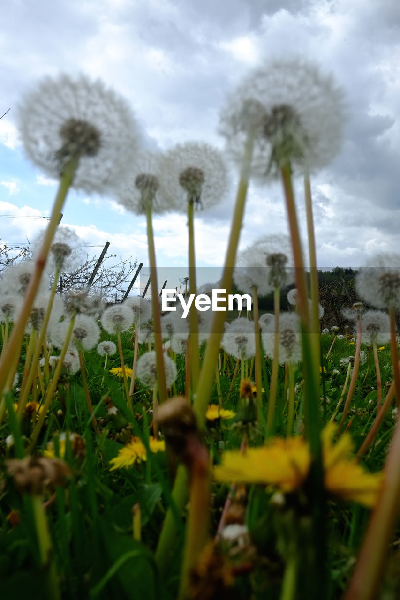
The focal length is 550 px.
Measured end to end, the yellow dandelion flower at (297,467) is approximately 0.041 metres.
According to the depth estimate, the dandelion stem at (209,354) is 0.191 metres from the camera.
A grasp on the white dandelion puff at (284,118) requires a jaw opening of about 0.046 metres.
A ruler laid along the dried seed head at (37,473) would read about 0.017 metres.
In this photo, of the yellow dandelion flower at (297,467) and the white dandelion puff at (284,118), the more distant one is the white dandelion puff.
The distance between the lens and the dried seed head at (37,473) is 0.149 metres.
